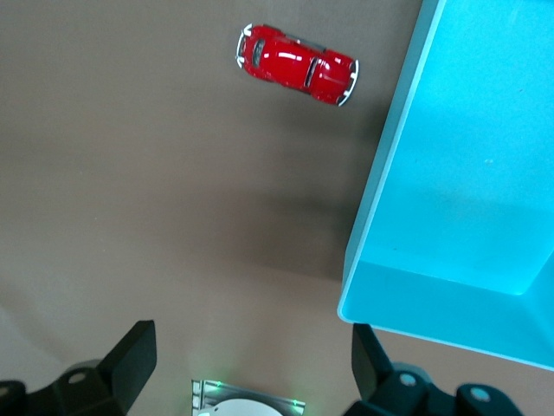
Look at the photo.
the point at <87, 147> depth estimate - 40.1cm
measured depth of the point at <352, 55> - 31.6cm
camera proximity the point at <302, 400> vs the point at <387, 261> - The point at <387, 261>
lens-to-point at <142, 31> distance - 33.3cm
